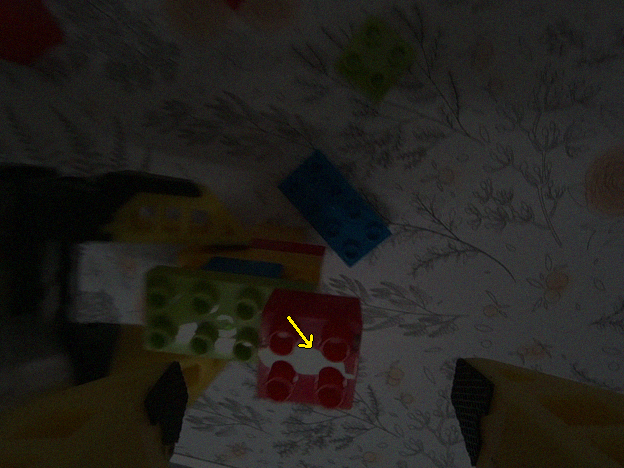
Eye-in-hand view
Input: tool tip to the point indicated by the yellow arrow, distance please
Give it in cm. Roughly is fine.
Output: 2 cm.
